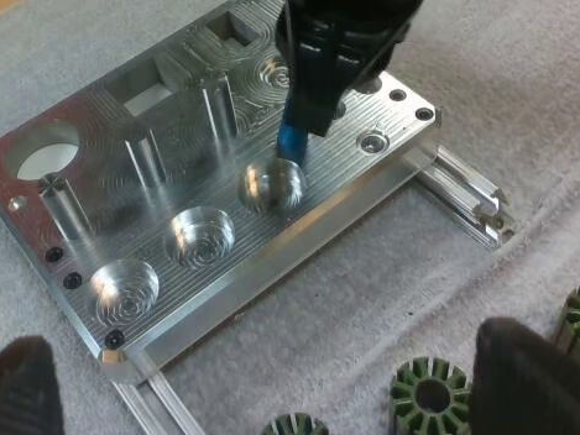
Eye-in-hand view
Q1. What gripper opening do I need for one of the round sockets (m)? Answer in JSON.
A1. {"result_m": 0.040}

